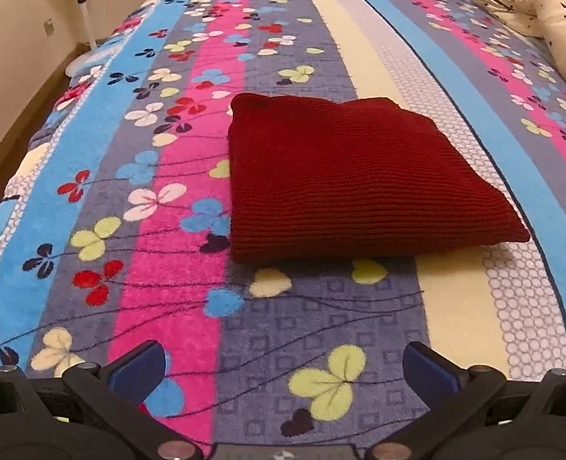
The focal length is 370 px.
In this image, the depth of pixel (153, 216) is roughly 430 millimetres.
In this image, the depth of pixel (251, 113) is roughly 460 millimetres.
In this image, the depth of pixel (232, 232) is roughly 348 millimetres.
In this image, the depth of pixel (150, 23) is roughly 887 millimetres.
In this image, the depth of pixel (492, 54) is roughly 880 millimetres.
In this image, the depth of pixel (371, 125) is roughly 427 millimetres.
